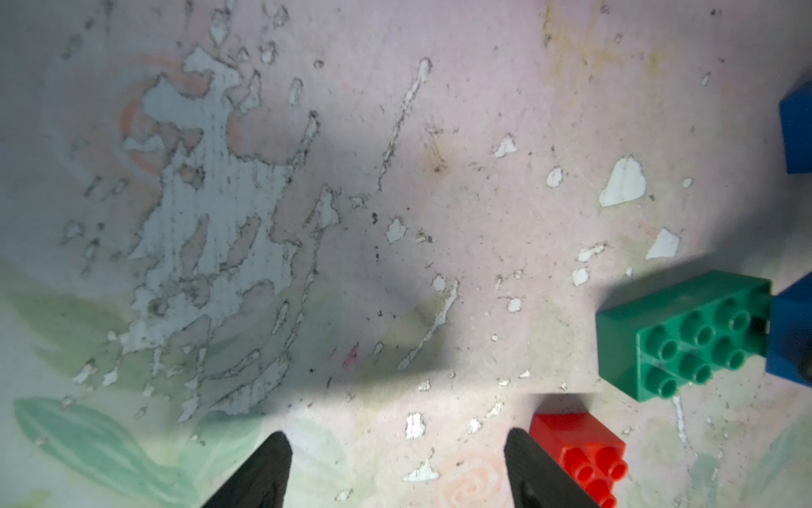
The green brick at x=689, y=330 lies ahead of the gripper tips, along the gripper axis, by 2.5 cm.
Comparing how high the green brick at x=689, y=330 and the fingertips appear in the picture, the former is higher.
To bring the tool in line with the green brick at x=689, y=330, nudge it right.
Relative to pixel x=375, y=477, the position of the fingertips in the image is higher.
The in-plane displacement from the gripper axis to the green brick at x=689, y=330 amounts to 11.2 cm to the right and 2.1 cm up.
